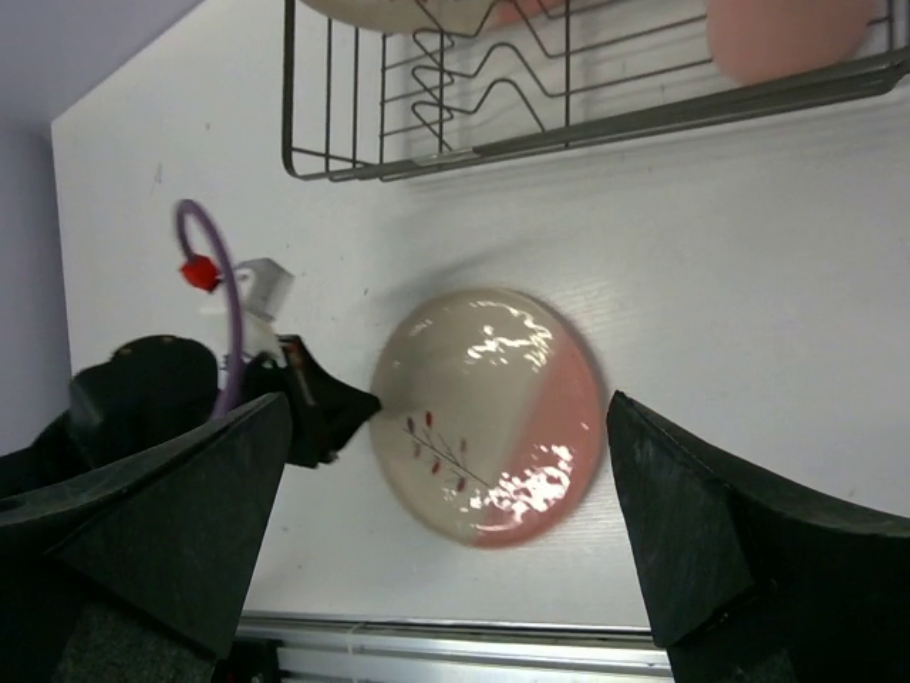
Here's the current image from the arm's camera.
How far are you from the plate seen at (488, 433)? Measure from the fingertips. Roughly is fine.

315 millimetres

